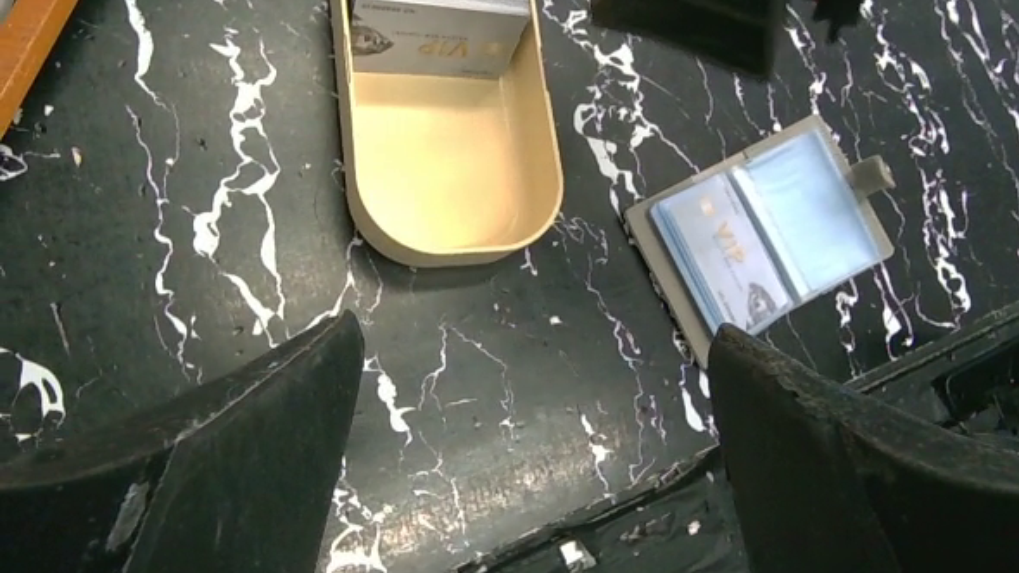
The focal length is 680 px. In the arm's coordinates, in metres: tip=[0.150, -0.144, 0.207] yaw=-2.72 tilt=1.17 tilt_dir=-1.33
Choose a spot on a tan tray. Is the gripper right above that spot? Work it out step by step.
Tan tray: pixel (455, 180)
Spot straight below the gripper: (377, 388)
Error right in the image ≈ 0.033 m
Error up in the image ≈ 0.109 m
Image right, in the arm's axes = (cos(yaw), sin(yaw)) = (cos(-2.72), sin(-2.72)) = (-0.912, -0.409)
Image up, in the arm's axes = (-sin(yaw), cos(yaw)) = (0.409, -0.912)
Move = error right × image right + error up × image up = 0.033 × (-0.912, -0.409) + 0.109 × (0.409, -0.912) = (0.014, -0.113) m
Target = tip + move = (0.150, -0.144) + (0.014, -0.113) = (0.164, -0.257) m
Distance to move = √(0.014² + (-0.113)²) = 0.114 m
Lined up (within 0.02 m)? 0.114 ≥ 0.02, so no
